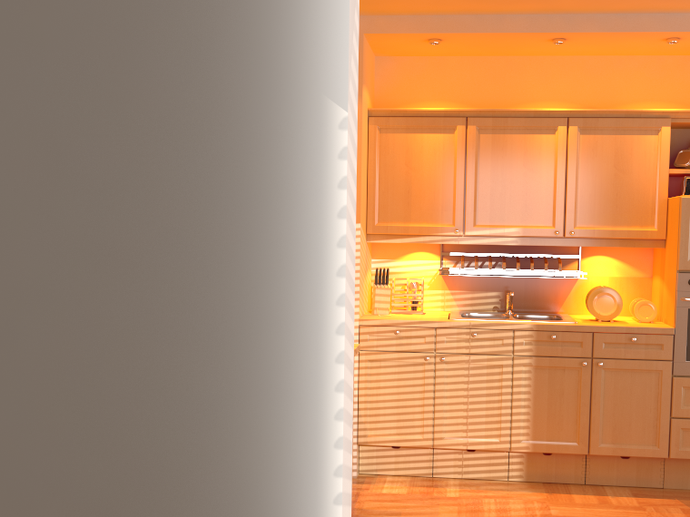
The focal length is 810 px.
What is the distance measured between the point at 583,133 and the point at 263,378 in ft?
13.2

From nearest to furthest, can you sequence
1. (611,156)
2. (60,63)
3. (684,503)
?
(60,63), (684,503), (611,156)

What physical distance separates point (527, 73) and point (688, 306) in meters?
1.77

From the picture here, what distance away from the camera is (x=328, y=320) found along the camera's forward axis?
114cm

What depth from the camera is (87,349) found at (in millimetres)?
1192

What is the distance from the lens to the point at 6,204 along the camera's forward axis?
47.3 inches

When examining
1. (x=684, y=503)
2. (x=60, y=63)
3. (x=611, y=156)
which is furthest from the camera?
(x=611, y=156)

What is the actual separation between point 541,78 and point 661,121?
0.81 metres

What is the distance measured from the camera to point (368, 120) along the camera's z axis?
495 centimetres

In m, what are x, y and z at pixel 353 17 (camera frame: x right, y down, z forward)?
(0.01, -0.34, 1.16)

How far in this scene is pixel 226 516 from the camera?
3.83 ft

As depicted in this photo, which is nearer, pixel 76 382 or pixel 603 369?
pixel 76 382

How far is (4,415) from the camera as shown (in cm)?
121

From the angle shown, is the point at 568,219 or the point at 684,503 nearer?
the point at 684,503

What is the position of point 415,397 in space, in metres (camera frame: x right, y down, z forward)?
(0.41, 0.82, 4.69)

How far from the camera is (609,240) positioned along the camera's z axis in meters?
4.78

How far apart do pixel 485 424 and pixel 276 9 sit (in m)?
3.85

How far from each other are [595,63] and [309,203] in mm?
4391

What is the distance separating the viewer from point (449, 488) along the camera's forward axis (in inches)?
180

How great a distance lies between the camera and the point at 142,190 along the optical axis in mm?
1171

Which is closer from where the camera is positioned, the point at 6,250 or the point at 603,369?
the point at 6,250

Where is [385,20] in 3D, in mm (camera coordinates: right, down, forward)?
(233, -1357, 4640)

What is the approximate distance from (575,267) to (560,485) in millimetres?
1384
